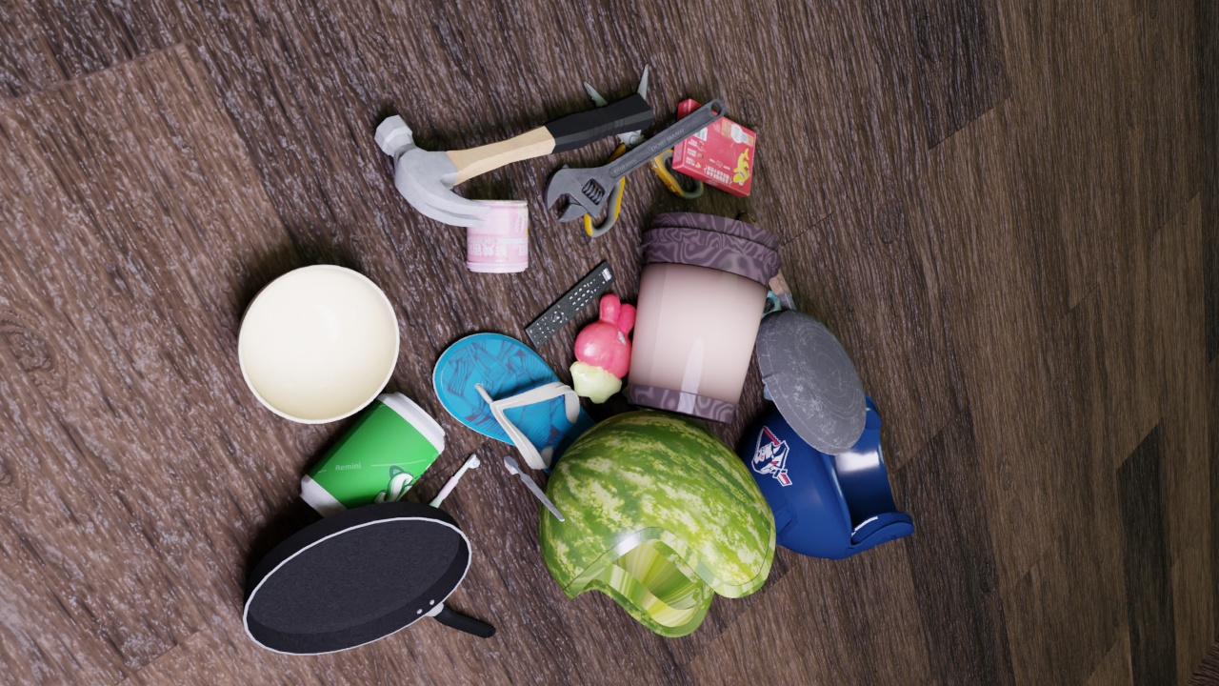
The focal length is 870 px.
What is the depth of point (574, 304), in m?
1.054
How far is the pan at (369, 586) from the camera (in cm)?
93.5
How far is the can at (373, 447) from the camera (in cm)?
89.8
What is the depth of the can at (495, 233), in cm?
95.0
